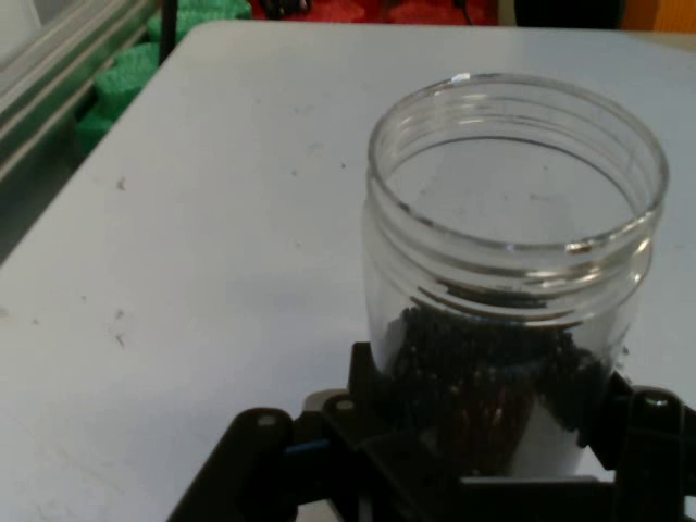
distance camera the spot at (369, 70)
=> 24.0 in.
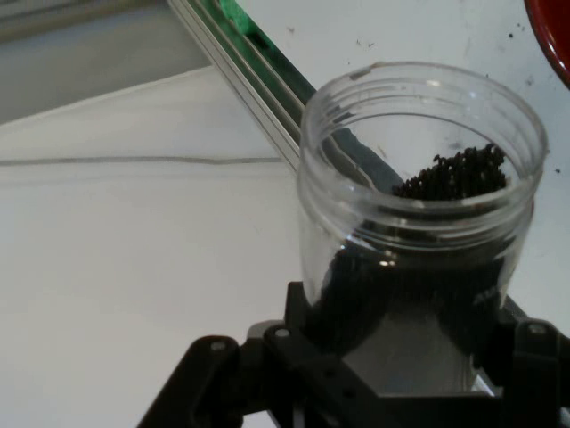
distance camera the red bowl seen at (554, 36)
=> 9.3 in.
